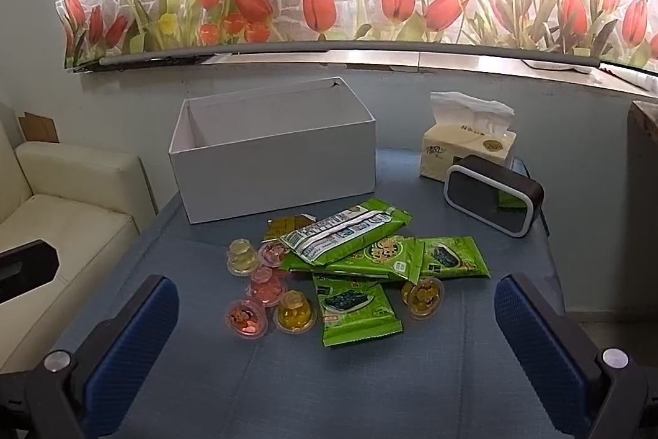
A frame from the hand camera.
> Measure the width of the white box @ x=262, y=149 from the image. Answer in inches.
That'd be about 11.1 inches.
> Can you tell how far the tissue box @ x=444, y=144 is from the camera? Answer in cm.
The depth is 55.7 centimeters.
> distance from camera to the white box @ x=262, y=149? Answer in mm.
Close to 500 millimeters.
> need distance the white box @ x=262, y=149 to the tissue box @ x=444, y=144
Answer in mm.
Looks like 268 millimeters.
